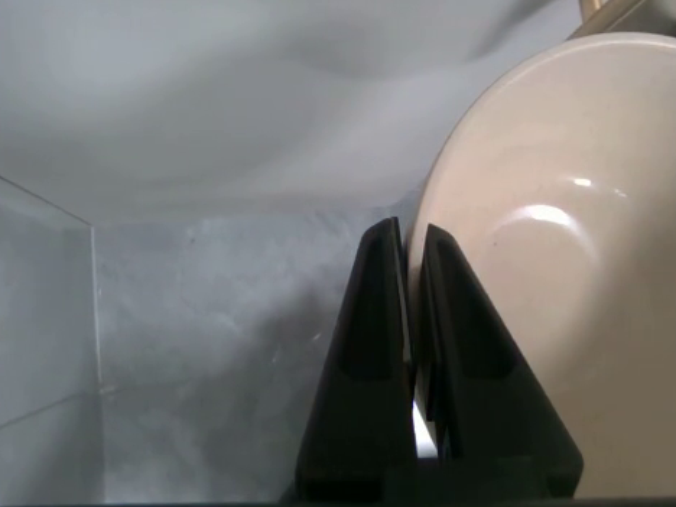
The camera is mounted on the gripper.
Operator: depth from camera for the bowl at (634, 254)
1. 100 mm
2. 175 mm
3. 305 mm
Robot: 2
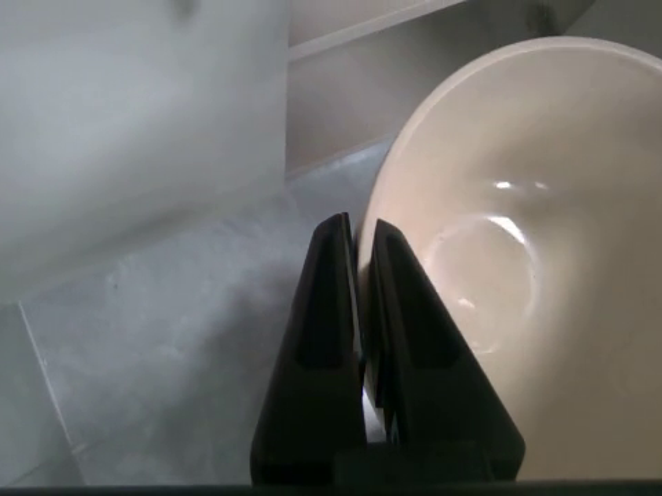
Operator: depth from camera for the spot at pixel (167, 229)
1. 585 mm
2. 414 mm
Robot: 1
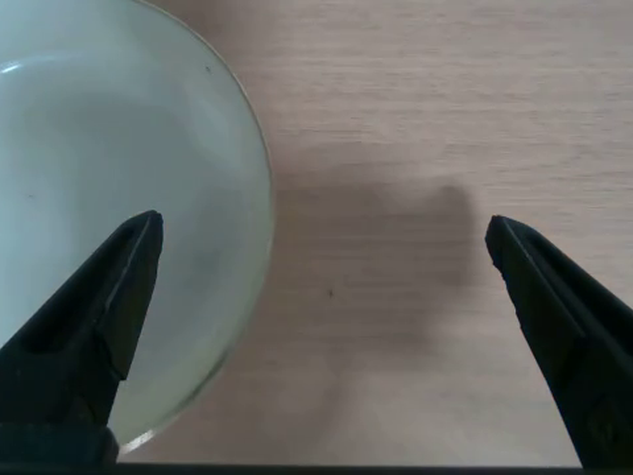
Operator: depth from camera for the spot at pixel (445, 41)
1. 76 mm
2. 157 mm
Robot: 2
